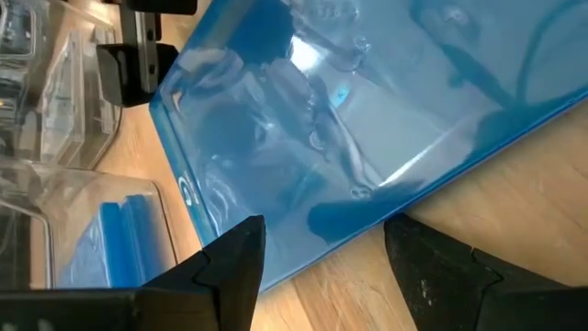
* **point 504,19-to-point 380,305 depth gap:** 2.3 cm.
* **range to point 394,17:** 10.6 cm.
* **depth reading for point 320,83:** 12.4 cm.
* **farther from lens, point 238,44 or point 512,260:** Point 238,44.
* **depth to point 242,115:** 15.8 cm.
